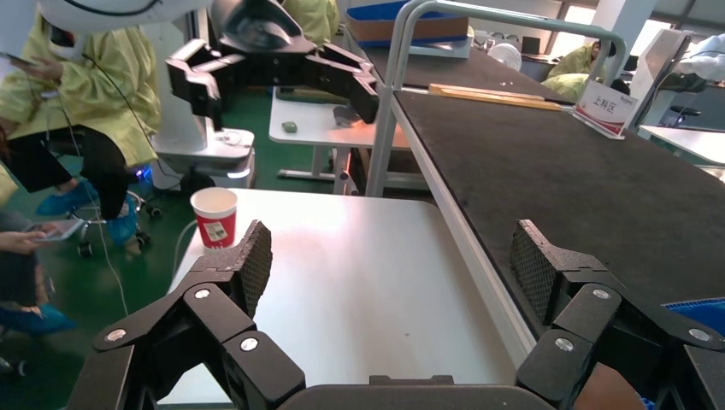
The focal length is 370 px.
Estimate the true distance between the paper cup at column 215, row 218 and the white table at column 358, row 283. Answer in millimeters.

Roughly 290 millimeters

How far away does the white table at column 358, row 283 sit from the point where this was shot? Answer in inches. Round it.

Roughly 28 inches

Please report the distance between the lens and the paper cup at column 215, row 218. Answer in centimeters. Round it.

Roughly 66 centimeters

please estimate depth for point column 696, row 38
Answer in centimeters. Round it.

Roughly 215 centimeters

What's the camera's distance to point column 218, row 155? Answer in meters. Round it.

Roughly 1.93 meters

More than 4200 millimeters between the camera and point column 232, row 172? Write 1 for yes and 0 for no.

0

